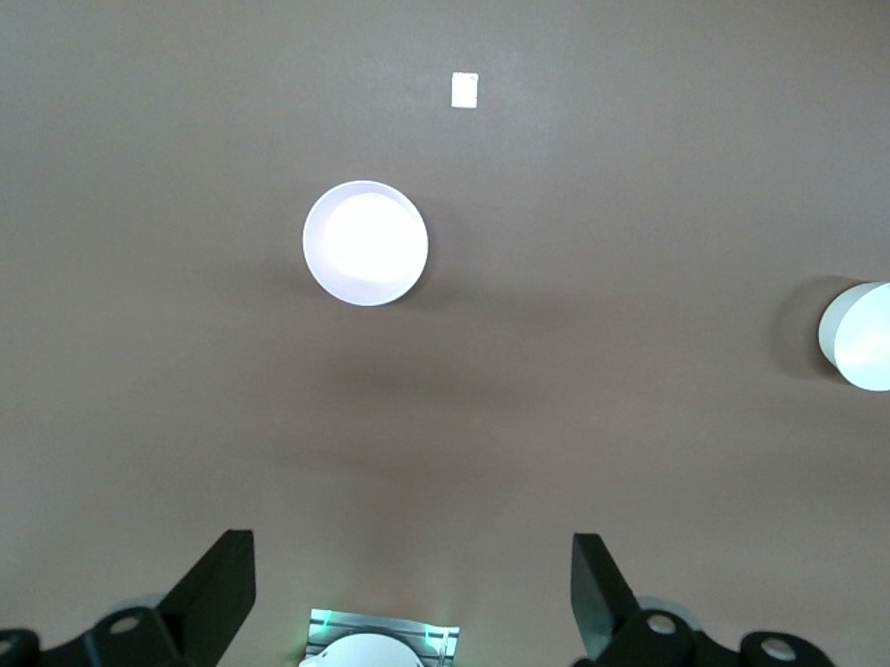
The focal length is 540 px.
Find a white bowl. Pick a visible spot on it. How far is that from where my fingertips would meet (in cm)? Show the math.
Where the fingertips would meet: pixel (415, 543), depth ≈ 16.4 cm
White bowl: pixel (366, 243), depth ≈ 56.2 cm
Forward = object depth − fingertip depth = 56.2 − 16.4 = 39.8 cm
Right of the fingertips ≈ -7.6 cm
Down from the fingertips ≈ -16.2 cm
Total distance = √(forward² + right² + down²) = √(39.8² + (-7.6)² + (-16.2)²) = 43.6 cm
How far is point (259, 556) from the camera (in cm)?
69.0
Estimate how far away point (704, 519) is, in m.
0.672
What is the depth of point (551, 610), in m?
0.718
